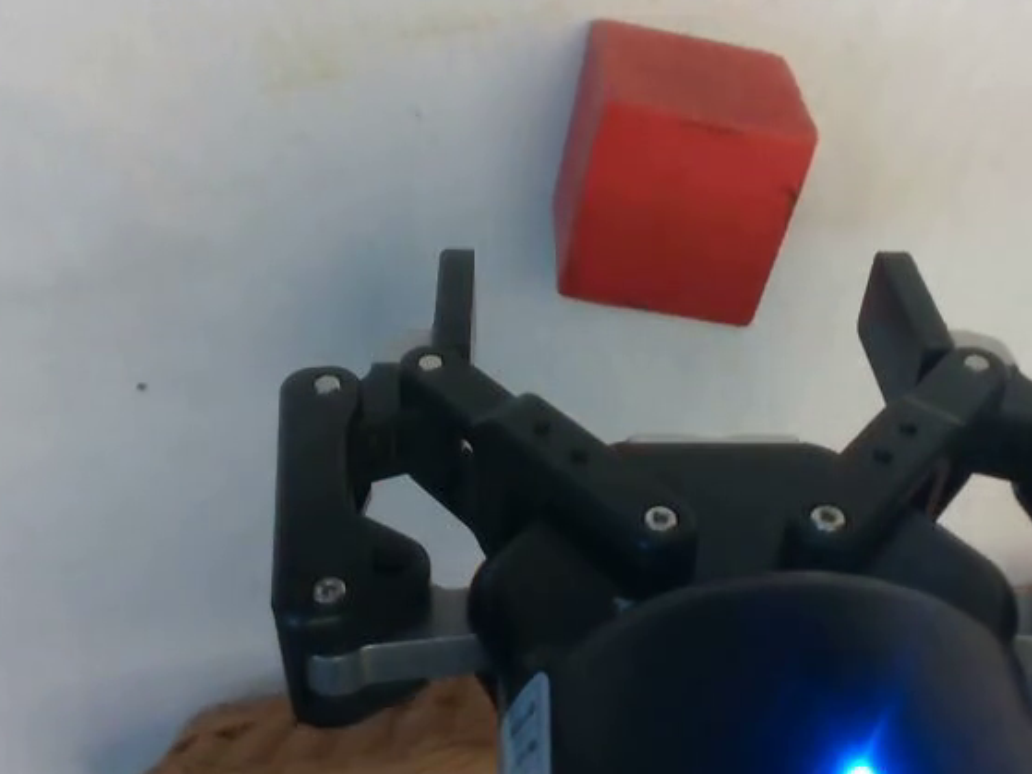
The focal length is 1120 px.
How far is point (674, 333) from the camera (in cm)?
33.3
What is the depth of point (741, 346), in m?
0.336
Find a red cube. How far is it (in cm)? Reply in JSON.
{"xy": [682, 174], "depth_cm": 24.2}
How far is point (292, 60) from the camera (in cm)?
28.2
